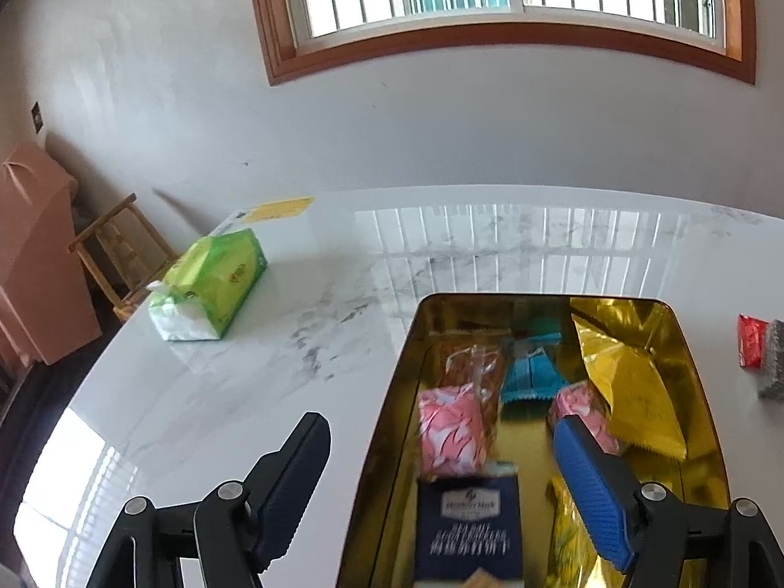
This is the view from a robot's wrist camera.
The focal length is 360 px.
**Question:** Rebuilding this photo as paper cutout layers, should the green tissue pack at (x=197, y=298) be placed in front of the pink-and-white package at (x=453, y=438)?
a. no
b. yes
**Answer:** a

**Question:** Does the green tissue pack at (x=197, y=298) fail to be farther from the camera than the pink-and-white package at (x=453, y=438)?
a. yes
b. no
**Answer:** b

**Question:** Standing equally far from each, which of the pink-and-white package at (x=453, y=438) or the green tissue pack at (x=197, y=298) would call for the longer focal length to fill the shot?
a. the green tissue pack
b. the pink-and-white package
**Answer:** b

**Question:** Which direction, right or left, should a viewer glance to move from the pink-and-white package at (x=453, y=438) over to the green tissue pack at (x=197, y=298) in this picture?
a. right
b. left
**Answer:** b

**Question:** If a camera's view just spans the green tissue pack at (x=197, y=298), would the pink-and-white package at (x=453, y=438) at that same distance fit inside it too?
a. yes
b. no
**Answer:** a

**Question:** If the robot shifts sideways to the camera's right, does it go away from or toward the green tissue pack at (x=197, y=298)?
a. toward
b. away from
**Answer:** b

